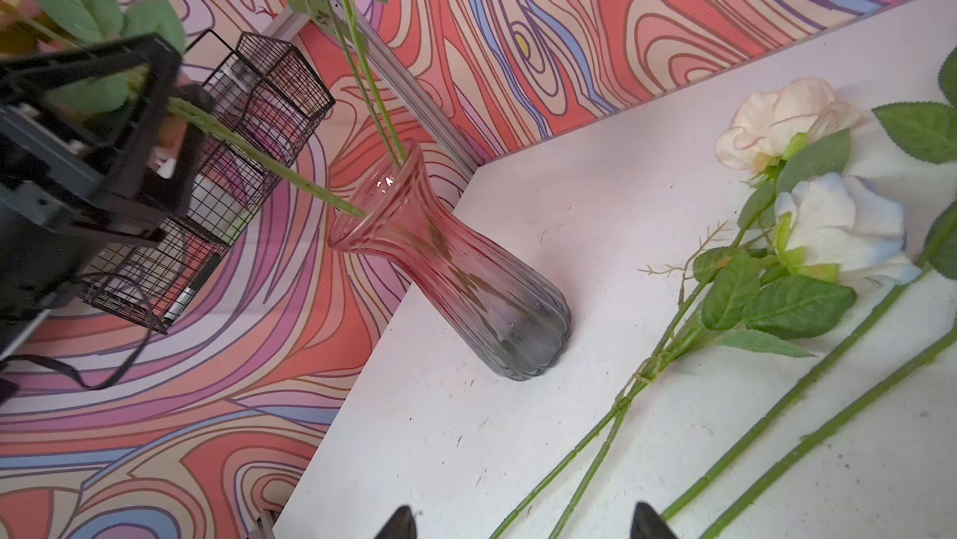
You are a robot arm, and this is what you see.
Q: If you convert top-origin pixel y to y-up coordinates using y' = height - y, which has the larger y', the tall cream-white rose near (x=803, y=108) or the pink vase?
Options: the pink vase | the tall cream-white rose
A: the tall cream-white rose
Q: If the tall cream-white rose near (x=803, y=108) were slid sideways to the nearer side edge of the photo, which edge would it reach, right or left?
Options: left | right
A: right
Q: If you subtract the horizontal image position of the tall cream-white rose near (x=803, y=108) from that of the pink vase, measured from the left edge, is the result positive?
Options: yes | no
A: no
